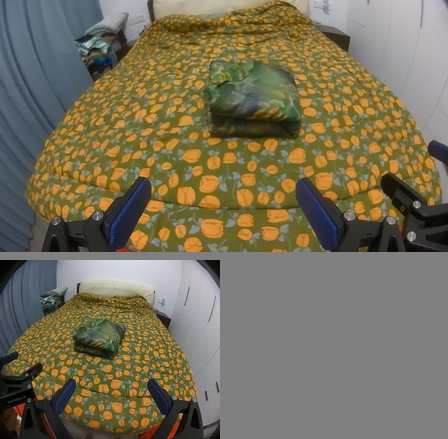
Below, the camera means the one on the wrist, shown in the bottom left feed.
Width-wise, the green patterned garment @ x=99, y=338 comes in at 27.6 cm.
